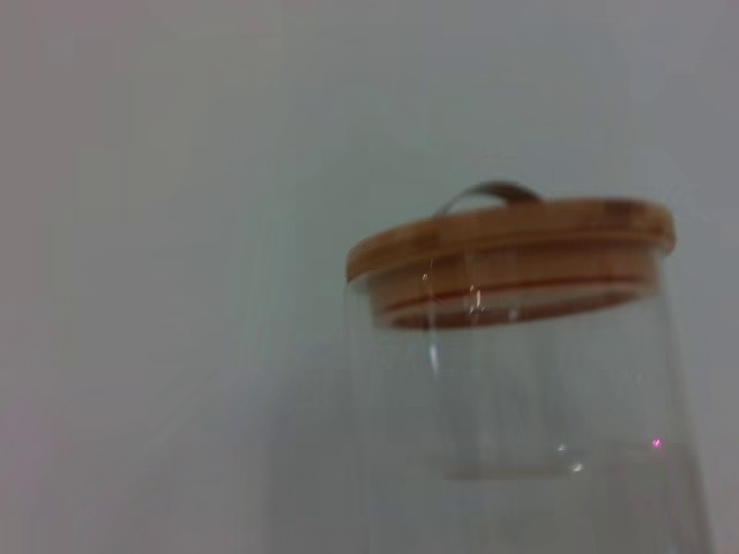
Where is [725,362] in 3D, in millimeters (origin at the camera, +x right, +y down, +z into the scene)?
(242, 55, 473)

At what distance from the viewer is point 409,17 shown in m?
0.481

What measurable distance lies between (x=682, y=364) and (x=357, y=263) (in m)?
0.279

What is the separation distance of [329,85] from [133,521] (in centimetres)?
29.3

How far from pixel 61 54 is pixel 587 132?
13.64 inches

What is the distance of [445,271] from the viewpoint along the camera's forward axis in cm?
27.6

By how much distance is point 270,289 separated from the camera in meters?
0.433

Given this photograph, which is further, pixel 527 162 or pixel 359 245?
pixel 527 162

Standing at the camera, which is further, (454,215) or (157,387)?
(157,387)

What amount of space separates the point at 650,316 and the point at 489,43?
21.4 centimetres

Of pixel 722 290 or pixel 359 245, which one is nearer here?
pixel 359 245

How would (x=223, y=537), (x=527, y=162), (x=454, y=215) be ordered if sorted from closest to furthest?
(x=454, y=215) < (x=223, y=537) < (x=527, y=162)

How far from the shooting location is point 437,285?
0.280 meters

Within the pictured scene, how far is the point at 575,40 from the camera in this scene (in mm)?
488

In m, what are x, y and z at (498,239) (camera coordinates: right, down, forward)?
(0.052, -0.016, 0.265)

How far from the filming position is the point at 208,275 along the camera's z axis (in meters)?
0.432

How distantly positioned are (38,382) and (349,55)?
282 mm

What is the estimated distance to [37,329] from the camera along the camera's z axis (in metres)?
0.417

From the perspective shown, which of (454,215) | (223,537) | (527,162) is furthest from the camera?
(527,162)

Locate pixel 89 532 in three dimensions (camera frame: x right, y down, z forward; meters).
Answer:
(-0.152, 0.141, 0.396)

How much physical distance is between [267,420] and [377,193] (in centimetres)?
15.8

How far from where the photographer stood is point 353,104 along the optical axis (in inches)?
18.28

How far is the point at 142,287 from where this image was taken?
16.81 inches
